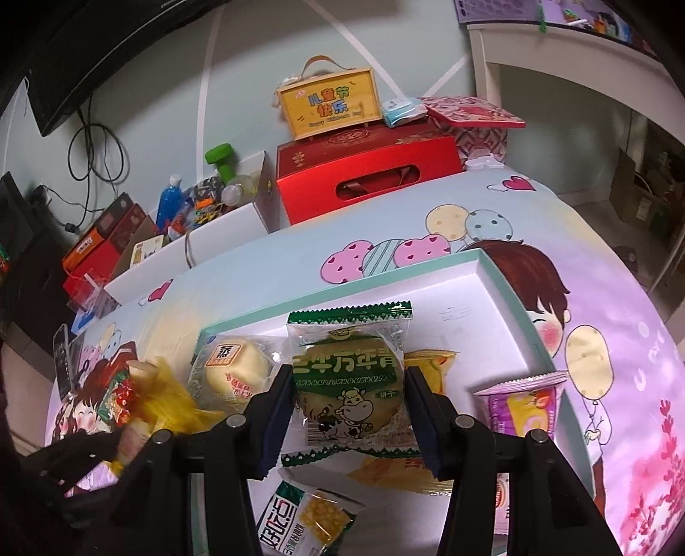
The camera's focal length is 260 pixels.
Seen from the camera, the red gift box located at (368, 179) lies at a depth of 41 cm.
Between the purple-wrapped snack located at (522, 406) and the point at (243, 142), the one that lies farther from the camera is the point at (243, 142).
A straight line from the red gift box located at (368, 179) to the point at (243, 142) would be 38 cm long.
